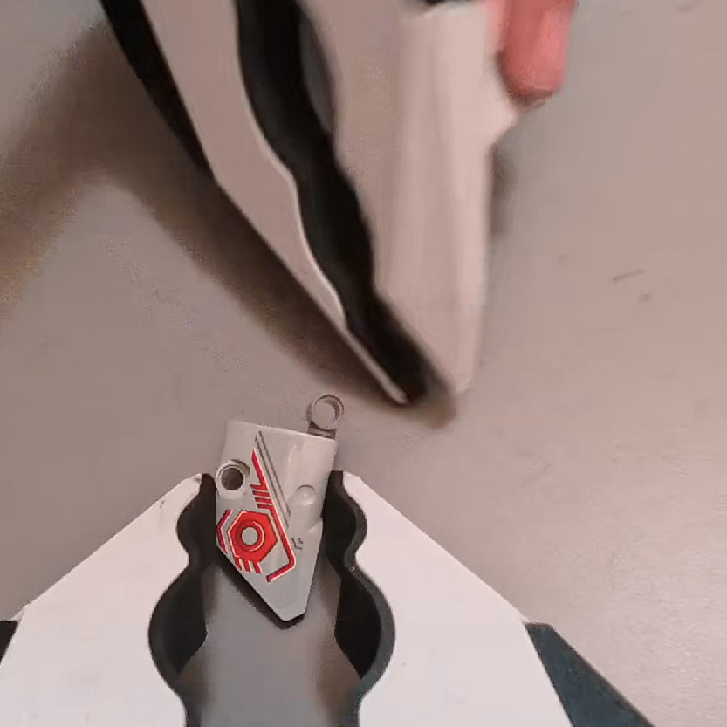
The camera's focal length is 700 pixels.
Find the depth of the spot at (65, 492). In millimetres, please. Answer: 164 millimetres
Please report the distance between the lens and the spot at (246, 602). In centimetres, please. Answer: 14.4 centimetres
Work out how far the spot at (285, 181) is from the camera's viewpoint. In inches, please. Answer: 6.0 inches
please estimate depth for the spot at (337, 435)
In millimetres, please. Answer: 162 millimetres
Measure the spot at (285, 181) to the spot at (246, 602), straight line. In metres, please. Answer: 0.087 metres
